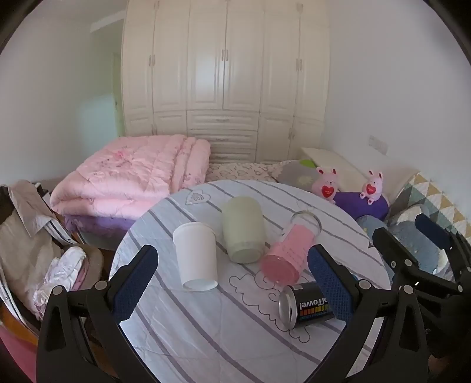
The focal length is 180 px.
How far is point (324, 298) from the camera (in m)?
0.176
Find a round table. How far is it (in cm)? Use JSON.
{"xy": [206, 338], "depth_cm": 17.9}
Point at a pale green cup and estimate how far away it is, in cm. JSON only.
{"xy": [243, 230], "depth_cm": 28.3}
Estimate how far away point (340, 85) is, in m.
1.376
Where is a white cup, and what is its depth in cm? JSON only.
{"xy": [195, 256], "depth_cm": 24.1}
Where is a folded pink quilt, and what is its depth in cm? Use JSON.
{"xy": [132, 177], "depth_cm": 84.7}
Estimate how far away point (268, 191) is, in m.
0.492
